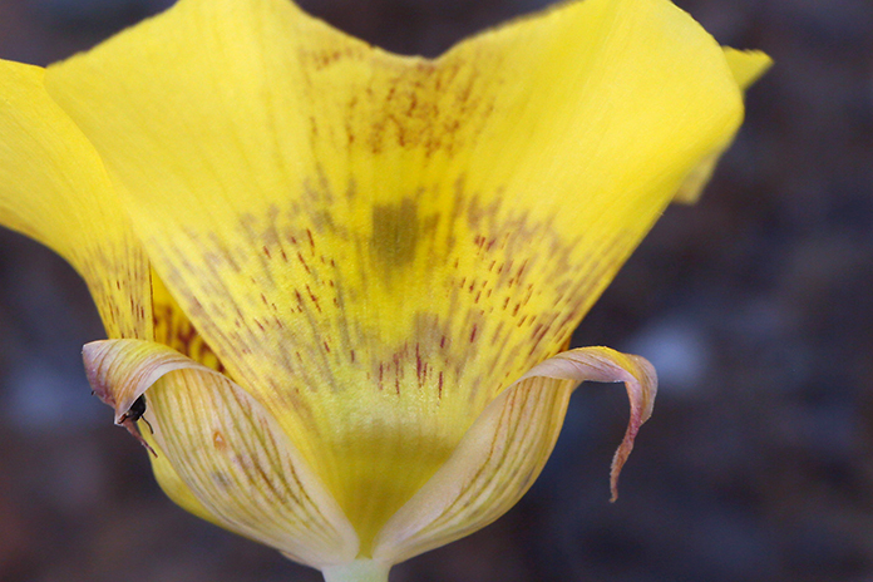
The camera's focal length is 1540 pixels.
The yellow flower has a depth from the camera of 9 cm.
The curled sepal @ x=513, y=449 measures 1 cm across.
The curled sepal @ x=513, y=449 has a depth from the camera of 9 cm.
